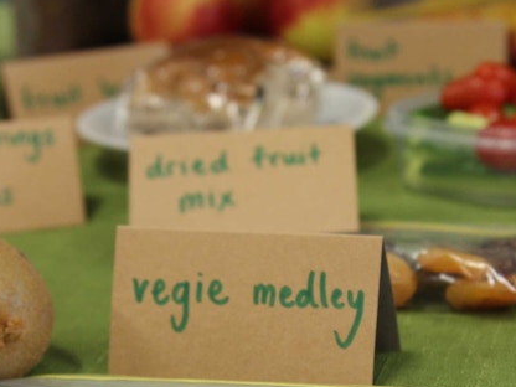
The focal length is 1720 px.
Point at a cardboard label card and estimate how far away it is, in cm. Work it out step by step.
Pixel: (251, 306)
Edges: (112, 302), (395, 309)
Size in pixels = √((395 - 112)² + (309 - 302)²) = 283 px
Physical size ≈ 10.1 cm
Depth = focal length × physical size / size in pixels = 1720 × 10.1 / 283 = 61.4 cm
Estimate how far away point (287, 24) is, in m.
1.059
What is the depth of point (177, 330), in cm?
62.2
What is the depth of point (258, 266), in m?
0.610
